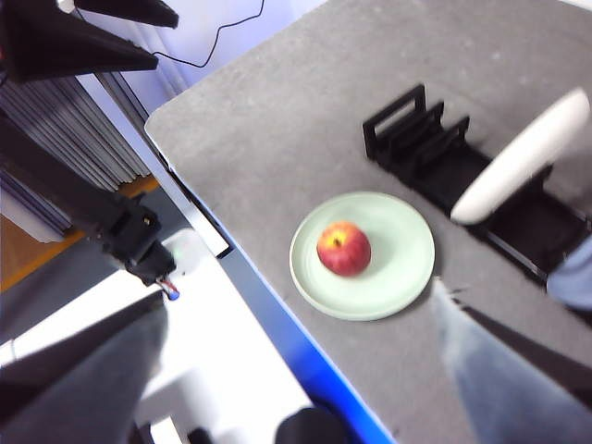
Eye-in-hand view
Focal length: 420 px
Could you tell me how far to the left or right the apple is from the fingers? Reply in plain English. Something like 5.2 cm right.
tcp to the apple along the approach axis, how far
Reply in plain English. About 37.5 cm, forward only.
